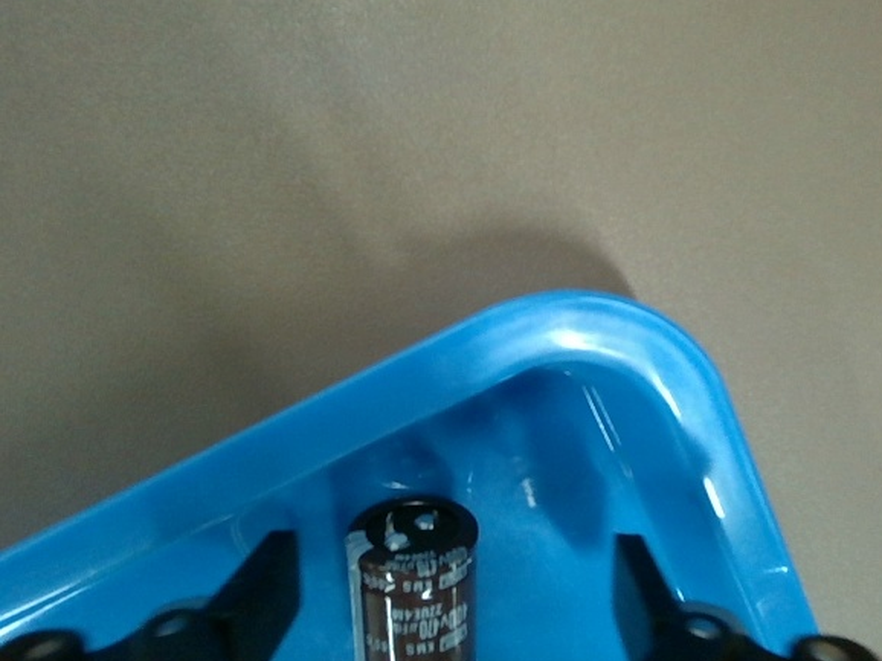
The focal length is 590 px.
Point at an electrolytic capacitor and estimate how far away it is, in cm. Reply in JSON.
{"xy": [414, 593], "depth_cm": 12.6}
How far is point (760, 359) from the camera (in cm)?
15.0
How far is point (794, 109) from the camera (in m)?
0.133
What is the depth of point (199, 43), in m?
0.119
